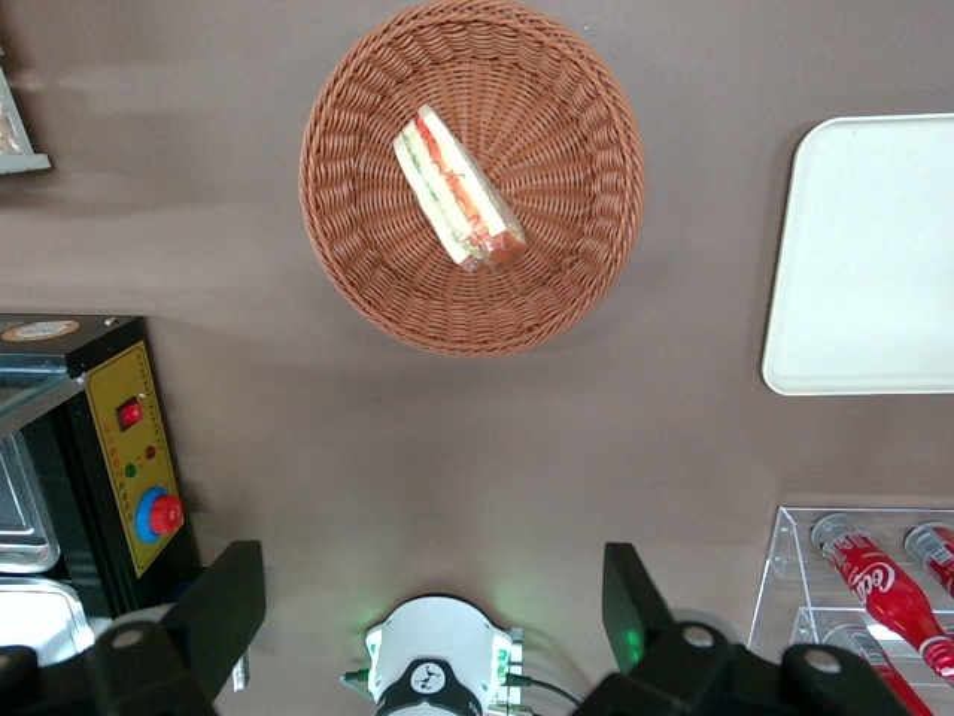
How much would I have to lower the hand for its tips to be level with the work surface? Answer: 43.3 cm.
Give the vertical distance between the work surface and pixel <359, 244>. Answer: 2.0 cm.
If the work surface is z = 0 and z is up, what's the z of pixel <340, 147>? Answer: 3.0 cm.
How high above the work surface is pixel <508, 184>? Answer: 1.6 cm.
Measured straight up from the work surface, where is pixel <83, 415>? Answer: 11.4 cm.
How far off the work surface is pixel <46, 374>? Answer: 11.7 cm.
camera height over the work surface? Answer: 56.5 cm.
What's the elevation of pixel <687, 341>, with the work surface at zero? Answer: 0.0 cm.
